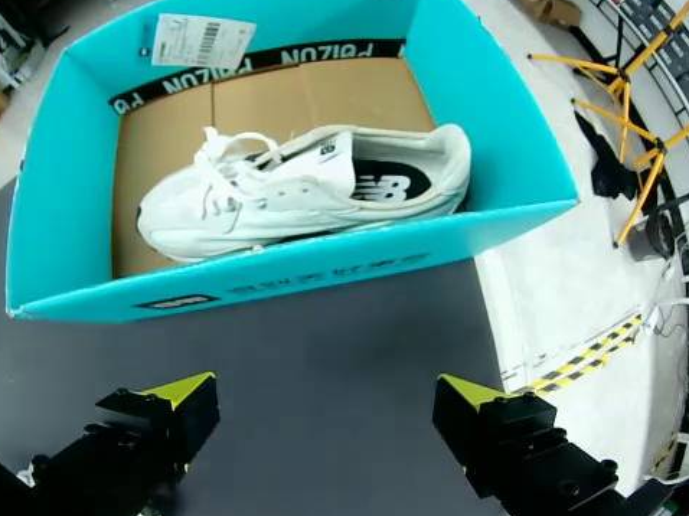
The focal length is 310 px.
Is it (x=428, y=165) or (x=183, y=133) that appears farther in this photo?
(x=183, y=133)

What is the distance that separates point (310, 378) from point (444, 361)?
0.13 metres

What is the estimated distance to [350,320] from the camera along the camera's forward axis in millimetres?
282

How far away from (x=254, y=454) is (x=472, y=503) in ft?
0.84

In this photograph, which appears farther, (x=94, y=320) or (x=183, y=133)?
(x=183, y=133)

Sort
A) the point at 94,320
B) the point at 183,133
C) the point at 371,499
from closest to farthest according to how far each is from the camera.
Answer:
the point at 94,320 < the point at 371,499 < the point at 183,133

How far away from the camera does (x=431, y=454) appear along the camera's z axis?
25.9 cm

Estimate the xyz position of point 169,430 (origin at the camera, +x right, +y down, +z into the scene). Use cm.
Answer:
(-4.8, 4.7, 6.4)

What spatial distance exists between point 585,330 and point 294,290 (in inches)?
59.04

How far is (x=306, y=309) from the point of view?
28.1 centimetres

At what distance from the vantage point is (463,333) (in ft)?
0.94

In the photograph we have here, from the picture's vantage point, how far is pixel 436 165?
0.24m

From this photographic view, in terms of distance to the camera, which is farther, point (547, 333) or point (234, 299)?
point (547, 333)

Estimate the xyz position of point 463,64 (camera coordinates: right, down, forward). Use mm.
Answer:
(114, -182, 229)

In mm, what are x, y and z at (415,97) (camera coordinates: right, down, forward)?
(89, -197, 331)

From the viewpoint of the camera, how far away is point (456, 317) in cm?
28.9

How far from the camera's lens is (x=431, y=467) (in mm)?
255

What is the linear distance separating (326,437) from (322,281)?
15.3 centimetres

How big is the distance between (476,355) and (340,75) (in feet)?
1.17

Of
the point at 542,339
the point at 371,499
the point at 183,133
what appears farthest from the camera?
the point at 542,339

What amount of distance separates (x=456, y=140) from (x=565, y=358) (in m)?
1.38

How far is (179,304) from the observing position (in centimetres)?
21.7

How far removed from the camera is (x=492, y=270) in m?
1.12
